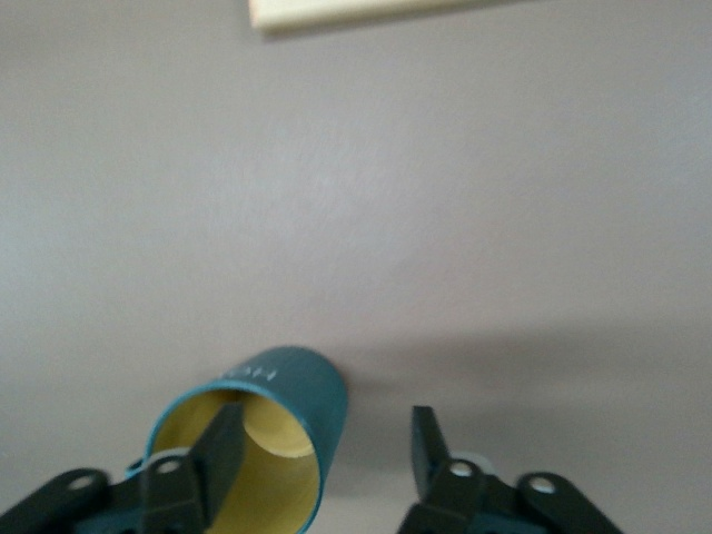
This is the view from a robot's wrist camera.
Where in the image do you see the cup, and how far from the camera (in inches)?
[292, 391], 8.3 in

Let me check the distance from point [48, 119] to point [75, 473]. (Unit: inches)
~11.6 in

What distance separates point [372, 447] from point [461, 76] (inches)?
~9.5 in

